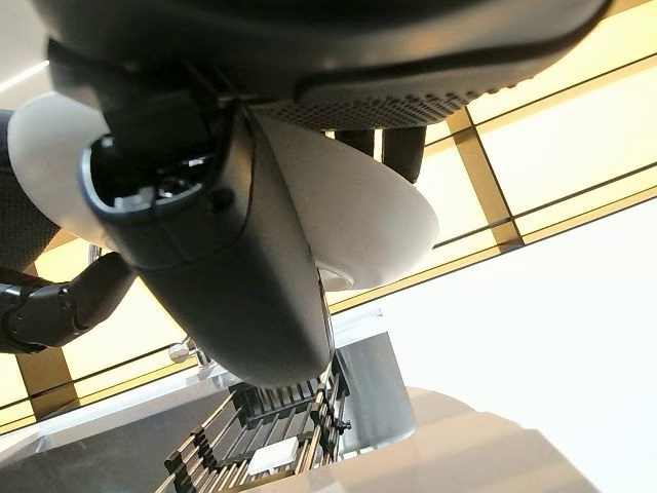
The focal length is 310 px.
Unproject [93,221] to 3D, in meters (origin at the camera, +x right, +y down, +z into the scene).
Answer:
(-0.095, -0.015, 0.126)

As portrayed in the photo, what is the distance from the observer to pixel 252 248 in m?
0.058

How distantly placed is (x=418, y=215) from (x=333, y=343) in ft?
0.205

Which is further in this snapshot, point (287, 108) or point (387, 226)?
point (387, 226)

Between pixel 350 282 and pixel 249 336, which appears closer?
pixel 249 336

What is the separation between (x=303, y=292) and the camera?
0.077 meters

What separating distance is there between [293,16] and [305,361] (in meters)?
0.076

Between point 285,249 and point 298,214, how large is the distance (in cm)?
3.5

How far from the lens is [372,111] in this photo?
0.224 ft

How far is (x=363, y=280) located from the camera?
141 mm

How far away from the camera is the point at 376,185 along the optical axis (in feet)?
0.369

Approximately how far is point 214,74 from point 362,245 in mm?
89

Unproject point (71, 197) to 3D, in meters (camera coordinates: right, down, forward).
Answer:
(-0.101, -0.024, 0.123)

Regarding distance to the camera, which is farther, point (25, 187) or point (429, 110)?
point (25, 187)

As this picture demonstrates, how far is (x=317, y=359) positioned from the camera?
0.301ft

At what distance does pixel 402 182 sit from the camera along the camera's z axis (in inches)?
4.51

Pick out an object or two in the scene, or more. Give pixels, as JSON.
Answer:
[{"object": "plate", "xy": [380, 226]}]

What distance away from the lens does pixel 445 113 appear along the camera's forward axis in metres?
0.076
